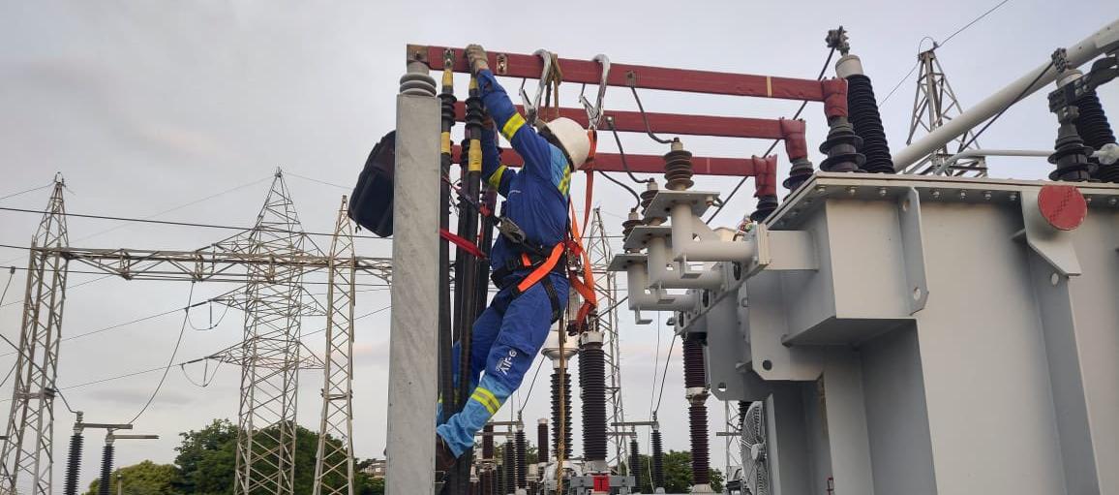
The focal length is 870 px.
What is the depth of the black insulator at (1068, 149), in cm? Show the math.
Opposite edges: (1071, 124), (1071, 182)
Real size ≈ 33.9 cm
Apparent size = 182 − 124 = 58 px
Depth = focal length × real size / apparent size = 870 × 33.9 / 58 = 508.5 cm
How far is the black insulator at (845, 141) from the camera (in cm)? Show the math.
Opposite edges: (842, 116), (842, 172)
Real size ≈ 32.0 cm
Apparent size = 172 − 116 = 56 px
Depth = focal length × real size / apparent size = 870 × 32.0 / 56 = 497.1 cm
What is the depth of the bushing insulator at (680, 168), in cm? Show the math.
Opposite edges: (677, 140), (679, 190)
Real size ≈ 27.4 cm
Apparent size = √((679 − 677)² + (190 − 140)²) = 50 px
Depth = focal length × real size / apparent size = 870 × 27.4 / 50 = 476.8 cm
